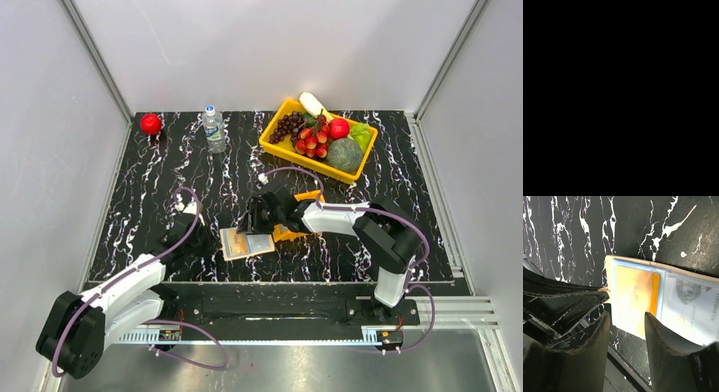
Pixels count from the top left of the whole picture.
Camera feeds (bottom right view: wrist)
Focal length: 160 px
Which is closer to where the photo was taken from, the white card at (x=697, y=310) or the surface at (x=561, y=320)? the white card at (x=697, y=310)
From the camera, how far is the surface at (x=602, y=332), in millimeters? 106 mm
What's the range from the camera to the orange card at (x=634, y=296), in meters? 0.185 m
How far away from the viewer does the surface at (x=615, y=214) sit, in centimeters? 18.7 cm
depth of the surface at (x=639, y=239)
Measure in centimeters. 17.2 cm
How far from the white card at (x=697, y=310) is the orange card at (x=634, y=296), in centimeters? 7.2 cm
